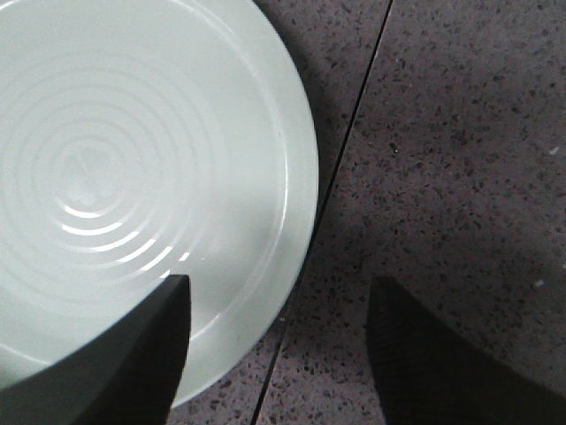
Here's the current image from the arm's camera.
1. find the forward offset of the plate from the fingertips along the gripper's axis
(in cm) A rough figure will do.
7
2. Need the left-right offset of the plate wrt the fingertips. (in cm) A rough figure will do.
left: 5
